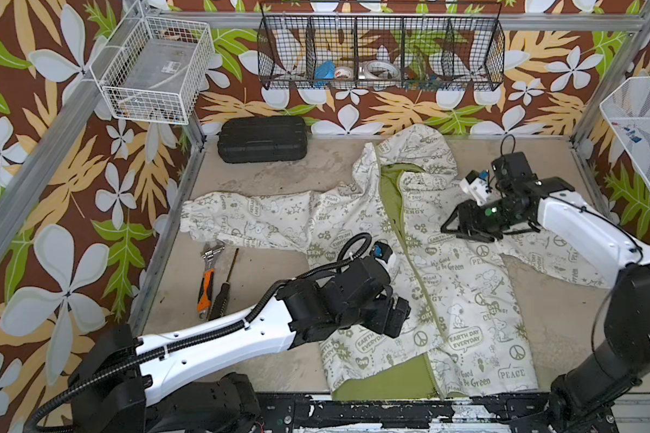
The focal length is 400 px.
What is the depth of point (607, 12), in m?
0.96
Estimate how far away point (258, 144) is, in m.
1.13
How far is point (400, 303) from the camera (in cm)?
69.4
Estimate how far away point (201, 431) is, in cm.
74.0
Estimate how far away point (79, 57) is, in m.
0.76
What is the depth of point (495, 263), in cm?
95.1
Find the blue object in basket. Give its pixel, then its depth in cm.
(327, 70), 94.4 cm
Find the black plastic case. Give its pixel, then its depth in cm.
(241, 139), 116.1 cm
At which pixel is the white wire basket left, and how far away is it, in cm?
(157, 70), 87.3 cm
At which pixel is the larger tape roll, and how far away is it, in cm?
(380, 70), 100.2 cm
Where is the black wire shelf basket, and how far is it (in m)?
(323, 44), 0.977 m
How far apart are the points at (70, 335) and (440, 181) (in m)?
0.87
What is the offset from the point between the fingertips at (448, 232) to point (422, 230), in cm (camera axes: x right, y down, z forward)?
-3.5, 1.5, 15.1
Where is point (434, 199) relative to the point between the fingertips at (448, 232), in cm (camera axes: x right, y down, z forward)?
0.3, -6.2, 19.9
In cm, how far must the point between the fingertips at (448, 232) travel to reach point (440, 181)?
23.9
